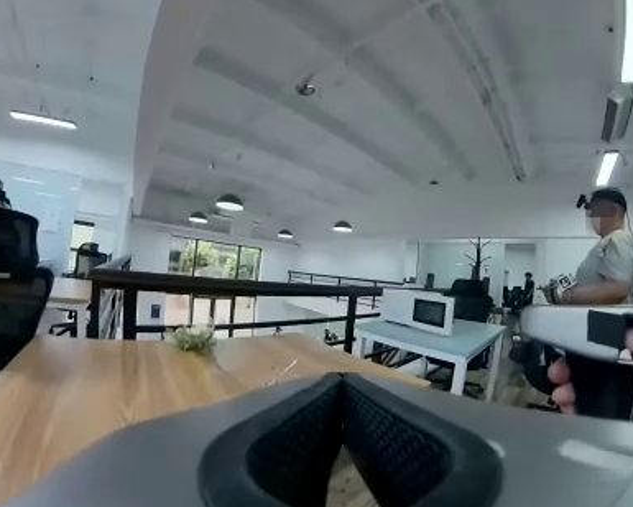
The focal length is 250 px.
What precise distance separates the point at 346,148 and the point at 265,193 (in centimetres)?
311.3

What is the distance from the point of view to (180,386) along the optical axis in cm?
62.5

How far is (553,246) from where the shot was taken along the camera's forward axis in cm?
393.1

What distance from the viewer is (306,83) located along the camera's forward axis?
226.5 cm

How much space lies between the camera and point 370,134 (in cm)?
429.6

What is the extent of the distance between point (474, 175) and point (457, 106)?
2.643 meters

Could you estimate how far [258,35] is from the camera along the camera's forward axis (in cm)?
241.0

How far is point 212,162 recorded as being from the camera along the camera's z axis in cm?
552.3

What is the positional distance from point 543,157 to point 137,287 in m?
5.895

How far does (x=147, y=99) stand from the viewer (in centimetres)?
155.3

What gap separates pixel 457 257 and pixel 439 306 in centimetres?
459.6

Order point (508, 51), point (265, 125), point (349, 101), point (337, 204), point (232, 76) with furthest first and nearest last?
point (337, 204), point (265, 125), point (349, 101), point (232, 76), point (508, 51)

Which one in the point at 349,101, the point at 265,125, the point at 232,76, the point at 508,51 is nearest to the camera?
the point at 508,51

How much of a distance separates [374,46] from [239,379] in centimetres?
333.4

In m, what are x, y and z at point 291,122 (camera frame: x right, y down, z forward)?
(-0.483, -2.360, 4.222)

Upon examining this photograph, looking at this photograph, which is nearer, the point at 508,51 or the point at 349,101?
the point at 508,51

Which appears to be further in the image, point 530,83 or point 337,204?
point 337,204

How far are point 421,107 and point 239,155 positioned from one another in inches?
151.71

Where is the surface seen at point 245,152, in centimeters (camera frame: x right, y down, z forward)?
(-155.8, -218.2, 515.6)

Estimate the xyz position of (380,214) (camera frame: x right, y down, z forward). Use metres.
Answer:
(1.719, -1.058, 6.504)

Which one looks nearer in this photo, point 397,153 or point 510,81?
point 510,81

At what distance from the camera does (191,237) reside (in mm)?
6416

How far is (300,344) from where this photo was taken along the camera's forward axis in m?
1.164
